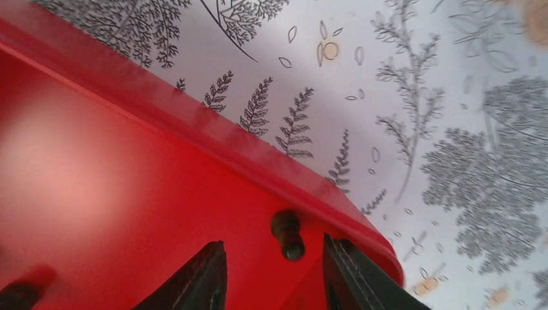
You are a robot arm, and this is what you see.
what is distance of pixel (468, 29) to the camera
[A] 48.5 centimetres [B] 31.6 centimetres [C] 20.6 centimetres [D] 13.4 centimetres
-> D
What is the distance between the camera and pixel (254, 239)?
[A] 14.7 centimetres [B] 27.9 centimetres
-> A
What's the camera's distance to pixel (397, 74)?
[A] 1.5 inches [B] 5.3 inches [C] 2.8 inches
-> B
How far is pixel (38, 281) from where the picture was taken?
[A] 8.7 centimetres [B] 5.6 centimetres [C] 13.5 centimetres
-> C
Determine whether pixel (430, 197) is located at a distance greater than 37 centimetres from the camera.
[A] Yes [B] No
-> B
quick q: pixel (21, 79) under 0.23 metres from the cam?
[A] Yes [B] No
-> A
